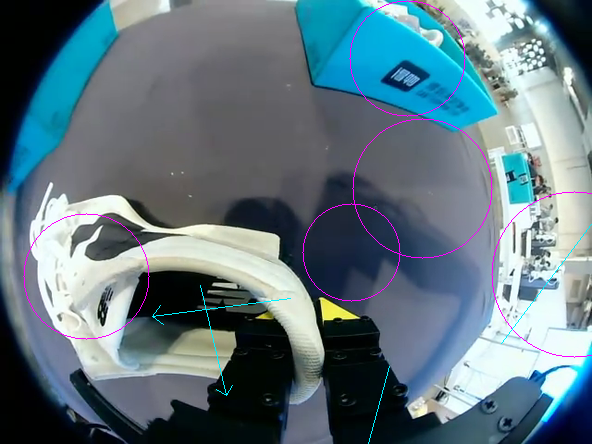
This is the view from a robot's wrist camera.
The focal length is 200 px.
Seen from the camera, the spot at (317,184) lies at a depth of 205 millimeters.
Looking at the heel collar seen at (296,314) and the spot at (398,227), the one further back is the spot at (398,227).
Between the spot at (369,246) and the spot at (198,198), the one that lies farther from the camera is the spot at (369,246).
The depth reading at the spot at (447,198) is 290 millimeters.
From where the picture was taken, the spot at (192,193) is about 163 millimeters away.
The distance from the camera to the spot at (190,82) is 157 millimeters.
